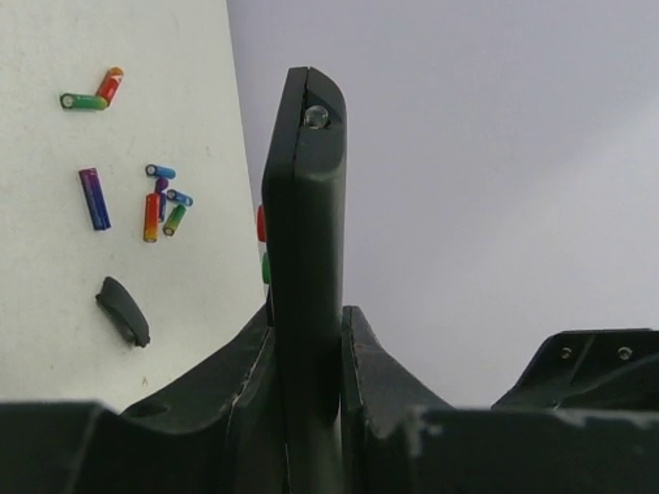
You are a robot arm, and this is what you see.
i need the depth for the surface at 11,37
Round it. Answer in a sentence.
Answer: Measured from the camera, the surface at 11,37 is 29 centimeters away.
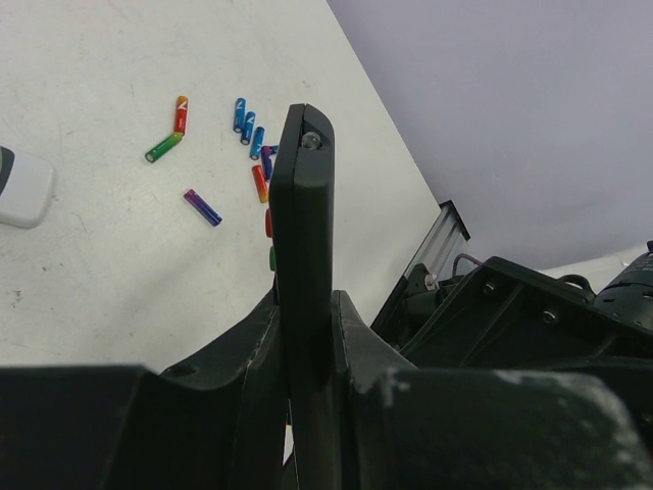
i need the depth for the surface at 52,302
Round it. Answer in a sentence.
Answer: Measured from the camera, the surface at 52,302 is 29 centimeters away.
